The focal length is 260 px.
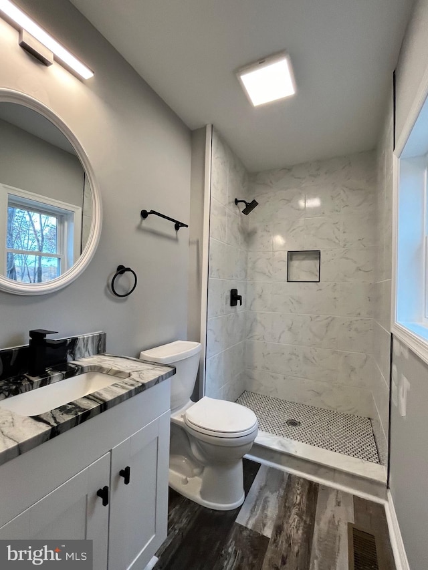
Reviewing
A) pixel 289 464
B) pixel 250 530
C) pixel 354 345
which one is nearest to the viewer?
pixel 250 530

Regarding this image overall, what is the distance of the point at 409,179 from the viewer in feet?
4.35

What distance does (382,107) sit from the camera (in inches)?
69.6

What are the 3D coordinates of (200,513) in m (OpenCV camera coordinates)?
(-0.07, 1.22, 1.37)

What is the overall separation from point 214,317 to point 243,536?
4.18 feet

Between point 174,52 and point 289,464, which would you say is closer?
point 174,52

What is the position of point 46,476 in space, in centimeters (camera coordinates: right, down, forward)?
(-42, 48, 65)

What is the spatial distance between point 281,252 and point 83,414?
2.28 m

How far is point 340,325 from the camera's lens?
236 cm

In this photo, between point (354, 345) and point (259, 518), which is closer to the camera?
point (259, 518)

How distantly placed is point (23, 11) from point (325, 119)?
1826 mm

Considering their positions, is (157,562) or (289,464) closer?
(157,562)

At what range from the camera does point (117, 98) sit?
140 centimetres

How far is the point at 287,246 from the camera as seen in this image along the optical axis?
2.58m

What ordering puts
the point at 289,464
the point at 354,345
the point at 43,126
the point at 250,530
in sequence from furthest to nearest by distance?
the point at 354,345 → the point at 289,464 → the point at 250,530 → the point at 43,126

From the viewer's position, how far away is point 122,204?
142 cm

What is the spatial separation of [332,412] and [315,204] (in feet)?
6.43

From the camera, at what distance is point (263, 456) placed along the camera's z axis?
1795 millimetres

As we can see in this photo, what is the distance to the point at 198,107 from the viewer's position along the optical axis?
1.81 metres

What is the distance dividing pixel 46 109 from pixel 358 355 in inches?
106

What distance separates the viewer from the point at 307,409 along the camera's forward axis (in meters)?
2.41

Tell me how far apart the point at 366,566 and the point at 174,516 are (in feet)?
2.95

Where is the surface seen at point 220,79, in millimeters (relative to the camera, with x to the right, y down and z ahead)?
(39, -1256, 1562)
